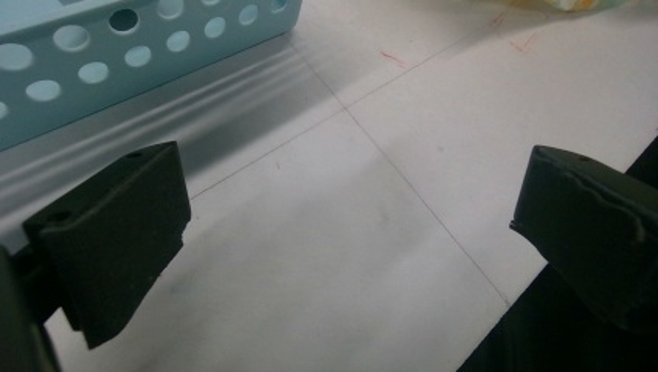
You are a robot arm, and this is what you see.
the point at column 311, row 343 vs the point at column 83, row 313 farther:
point at column 311, row 343
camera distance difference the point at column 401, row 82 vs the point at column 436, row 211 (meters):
0.023
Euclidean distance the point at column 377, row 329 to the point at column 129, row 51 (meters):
0.130
